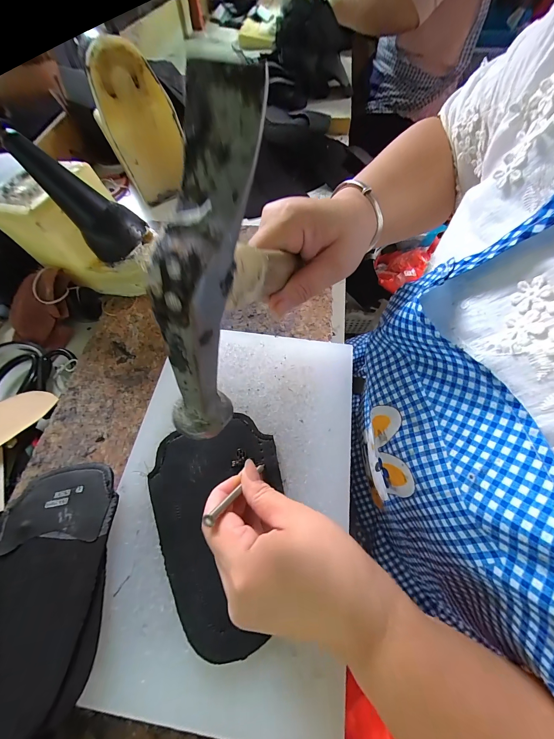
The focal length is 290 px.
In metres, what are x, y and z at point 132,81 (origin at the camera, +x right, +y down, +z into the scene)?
(-0.216, -0.430, 0.415)

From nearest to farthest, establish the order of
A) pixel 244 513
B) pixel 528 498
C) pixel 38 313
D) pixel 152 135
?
pixel 528 498 → pixel 244 513 → pixel 38 313 → pixel 152 135

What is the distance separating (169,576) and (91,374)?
231 millimetres

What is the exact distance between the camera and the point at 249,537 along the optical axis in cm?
16.9

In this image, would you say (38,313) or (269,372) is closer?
(269,372)

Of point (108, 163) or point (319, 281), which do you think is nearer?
point (319, 281)

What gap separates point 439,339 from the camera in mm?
164

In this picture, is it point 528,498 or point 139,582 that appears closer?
point 528,498

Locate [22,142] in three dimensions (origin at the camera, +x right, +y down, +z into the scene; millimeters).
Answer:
(-244, -218, 269)

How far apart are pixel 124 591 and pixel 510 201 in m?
0.362

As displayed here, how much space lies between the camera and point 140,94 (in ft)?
1.393

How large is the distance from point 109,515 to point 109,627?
2.74 inches

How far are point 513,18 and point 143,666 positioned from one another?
2.378 meters

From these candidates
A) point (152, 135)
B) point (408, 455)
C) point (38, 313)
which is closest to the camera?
point (408, 455)

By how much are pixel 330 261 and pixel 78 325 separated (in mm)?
377

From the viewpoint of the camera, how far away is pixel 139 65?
15.71 inches

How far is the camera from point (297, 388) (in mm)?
288

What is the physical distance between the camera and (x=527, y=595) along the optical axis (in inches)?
5.23

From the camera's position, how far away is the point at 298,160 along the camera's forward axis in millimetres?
576

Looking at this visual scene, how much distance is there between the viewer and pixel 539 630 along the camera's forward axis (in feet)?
0.442

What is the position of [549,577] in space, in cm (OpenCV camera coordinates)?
(11.4, 8.7, 12.7)

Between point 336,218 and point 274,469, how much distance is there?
19.9cm

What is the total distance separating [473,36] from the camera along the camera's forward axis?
0.822 m
